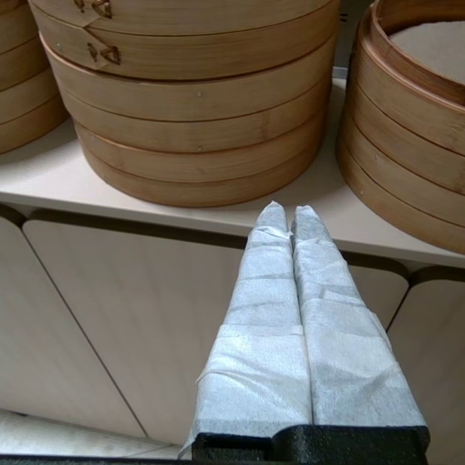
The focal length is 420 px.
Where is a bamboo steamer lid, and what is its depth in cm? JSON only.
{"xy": [229, 53], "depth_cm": 30.3}
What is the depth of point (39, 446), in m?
1.211
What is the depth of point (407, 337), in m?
0.493
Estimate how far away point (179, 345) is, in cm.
64.9
